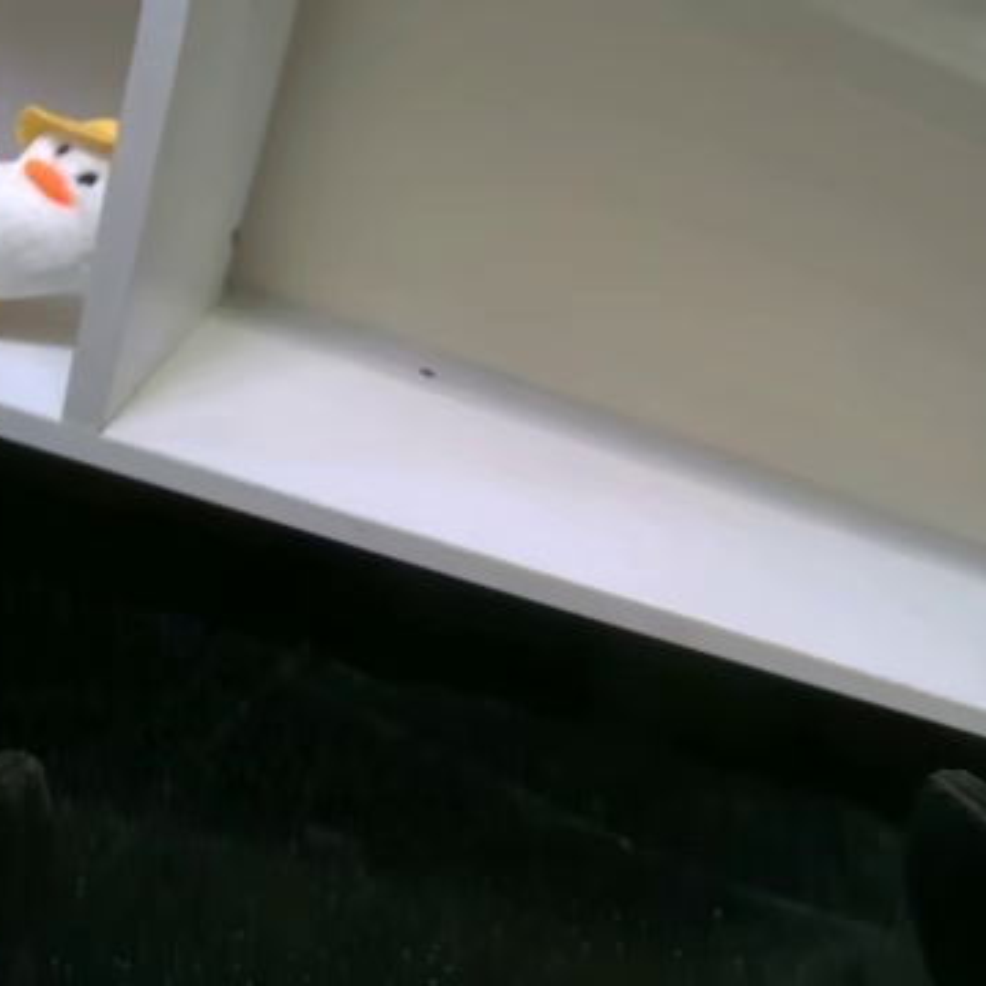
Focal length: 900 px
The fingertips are 9.0 cm off the shelf.
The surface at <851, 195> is 15.2 cm above the shelf.
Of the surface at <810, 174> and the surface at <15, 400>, the surface at <810, 174> is higher.
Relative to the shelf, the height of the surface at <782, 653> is 0.0 cm.
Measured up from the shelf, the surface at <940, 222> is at 15.7 cm.
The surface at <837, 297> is 10.4 cm above the shelf.
